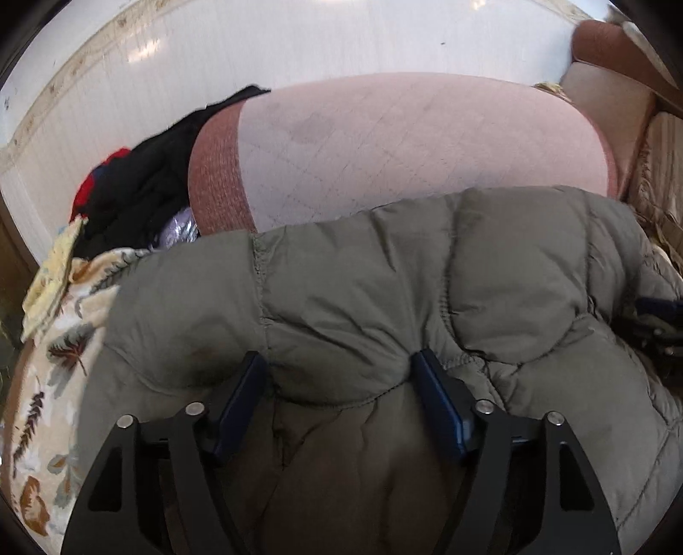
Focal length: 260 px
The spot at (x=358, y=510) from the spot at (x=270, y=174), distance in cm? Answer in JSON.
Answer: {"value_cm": 29.0}
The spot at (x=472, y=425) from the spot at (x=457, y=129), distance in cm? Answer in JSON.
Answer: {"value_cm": 30.9}
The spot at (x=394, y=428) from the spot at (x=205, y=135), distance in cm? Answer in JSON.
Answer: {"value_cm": 39.7}
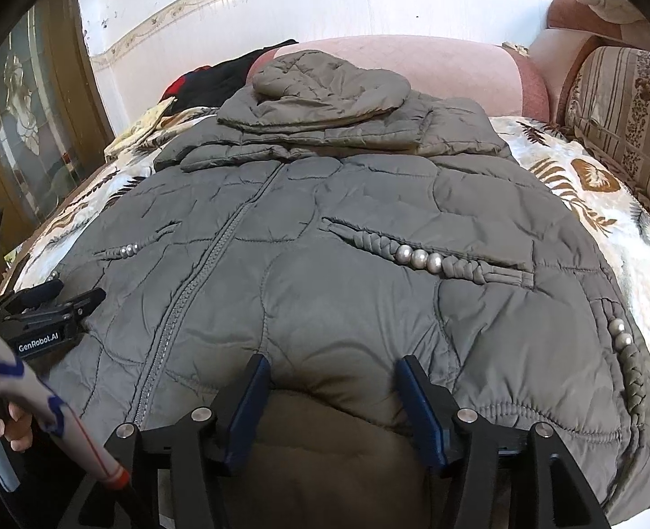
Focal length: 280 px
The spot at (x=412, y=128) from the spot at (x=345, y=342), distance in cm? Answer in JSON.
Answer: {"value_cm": 22.9}
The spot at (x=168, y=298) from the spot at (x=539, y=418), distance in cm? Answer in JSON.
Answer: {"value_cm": 19.4}
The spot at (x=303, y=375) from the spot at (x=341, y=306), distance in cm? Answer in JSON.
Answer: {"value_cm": 3.7}
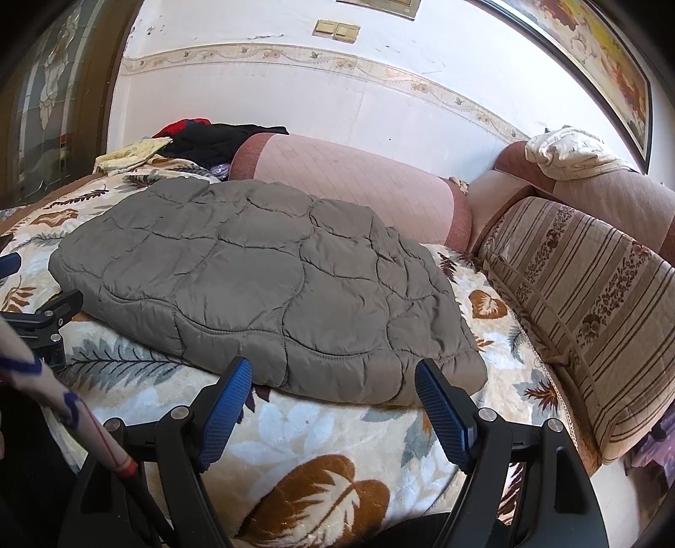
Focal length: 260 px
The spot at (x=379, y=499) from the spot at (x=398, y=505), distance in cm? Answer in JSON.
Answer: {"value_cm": 2.0}
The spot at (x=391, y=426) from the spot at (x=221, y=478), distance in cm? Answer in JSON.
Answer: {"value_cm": 16.7}
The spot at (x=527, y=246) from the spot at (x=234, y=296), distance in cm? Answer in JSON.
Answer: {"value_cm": 72.5}
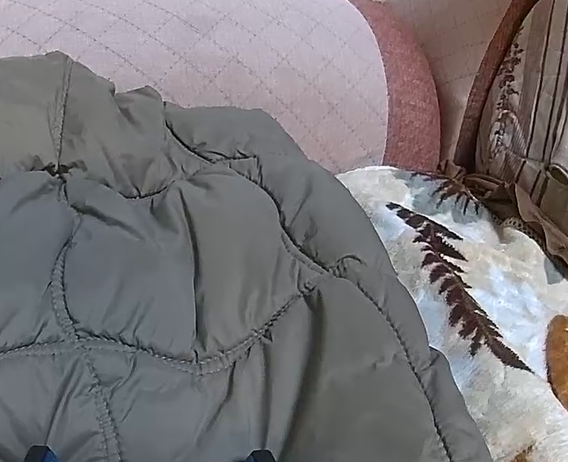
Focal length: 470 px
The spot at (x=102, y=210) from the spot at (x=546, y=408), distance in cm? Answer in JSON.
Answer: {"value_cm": 22.2}
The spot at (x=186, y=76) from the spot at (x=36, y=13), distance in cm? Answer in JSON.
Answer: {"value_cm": 15.4}
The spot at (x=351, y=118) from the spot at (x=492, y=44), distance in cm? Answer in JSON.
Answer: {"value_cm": 22.5}
